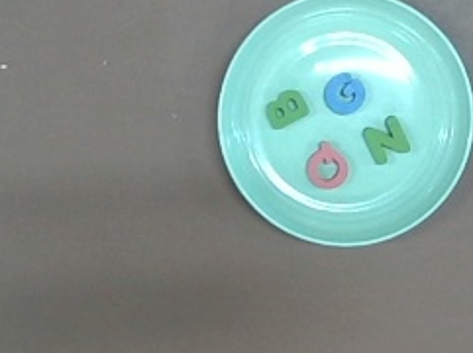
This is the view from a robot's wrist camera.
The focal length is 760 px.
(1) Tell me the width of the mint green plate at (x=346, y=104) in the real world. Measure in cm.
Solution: About 19.7 cm.
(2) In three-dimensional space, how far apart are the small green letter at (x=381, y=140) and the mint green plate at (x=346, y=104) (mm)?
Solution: About 40 mm.
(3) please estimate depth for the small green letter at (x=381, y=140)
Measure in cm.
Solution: About 60.5 cm.
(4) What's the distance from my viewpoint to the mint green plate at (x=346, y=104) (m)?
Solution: About 0.602 m.
